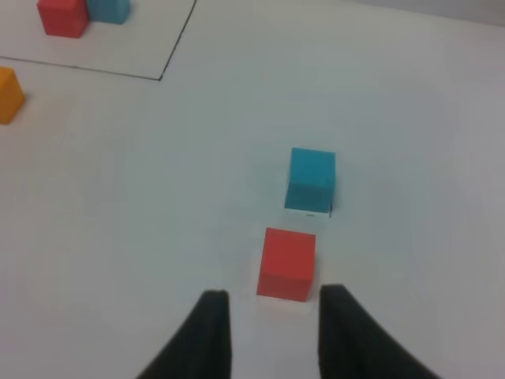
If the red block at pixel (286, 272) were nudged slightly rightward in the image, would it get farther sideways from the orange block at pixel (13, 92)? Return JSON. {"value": "yes"}
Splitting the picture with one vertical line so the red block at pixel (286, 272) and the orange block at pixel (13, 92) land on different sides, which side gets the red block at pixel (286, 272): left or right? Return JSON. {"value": "right"}
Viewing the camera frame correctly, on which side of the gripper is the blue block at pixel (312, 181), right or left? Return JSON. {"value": "right"}
